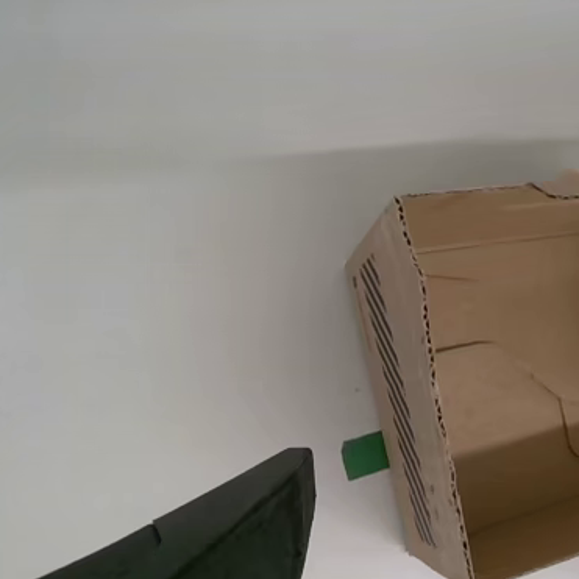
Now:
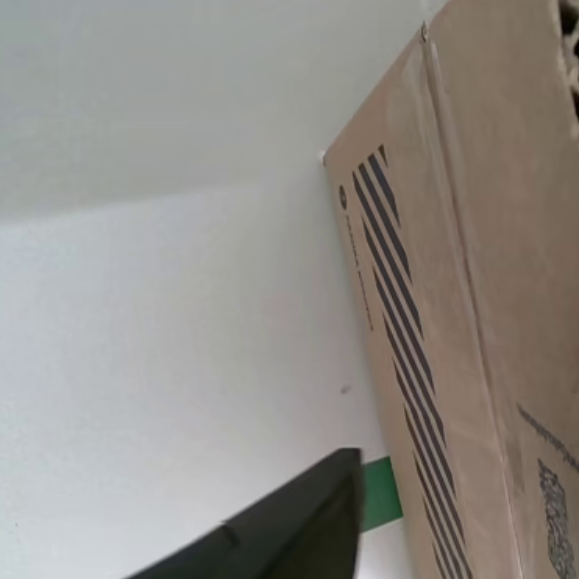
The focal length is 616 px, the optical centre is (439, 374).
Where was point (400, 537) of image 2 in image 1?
[388, 483]
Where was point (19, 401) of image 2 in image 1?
[183, 388]
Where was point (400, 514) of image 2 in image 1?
[388, 466]
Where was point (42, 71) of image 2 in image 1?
[207, 225]
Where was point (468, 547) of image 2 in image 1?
[416, 443]
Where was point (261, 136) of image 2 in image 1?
[311, 254]
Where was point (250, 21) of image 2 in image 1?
[307, 198]
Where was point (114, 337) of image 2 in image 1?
[233, 357]
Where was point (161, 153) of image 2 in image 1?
[261, 263]
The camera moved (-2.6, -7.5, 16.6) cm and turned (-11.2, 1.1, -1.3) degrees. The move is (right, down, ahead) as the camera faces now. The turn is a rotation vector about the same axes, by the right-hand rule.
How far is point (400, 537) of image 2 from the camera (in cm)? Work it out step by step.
Same point in image 1: (388, 483)
Lens distortion: small
Without the rotation = (388, 483) rotated by (11.2, -1.1, 1.3) degrees = (376, 360)
Parallax in y = 360 - 537 = -177 px
Pixels from centre = 360 - 374 = -14 px
Depth = (focal length · move down - pixels from centre · move ahead) / parallax = (616 · (-7.5) - (-14) · 16.6) / (-177) = (-4620 - (-232.4)) / (-177) = -4387.6 / (-177) = 24.8 cm
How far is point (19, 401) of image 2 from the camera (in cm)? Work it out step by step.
Same point in image 1: (183, 388)
Lens distortion: small
Without the rotation = (183, 388) rotated by (11.2, -1.1, 1.3) degrees = (166, 260)
Parallax in x = 166 - 19 = 147 px
Pixels from centre = 166 - 439 = -273 px
Depth = (focal length · move right - pixels from centre · move ahead) / parallax = (616 · (-2.6) - (-273) · 16.6) / 147 = (-1601.6 - (-4531.8)) / 147 = 2930.2 / 147 = 19.9 cm
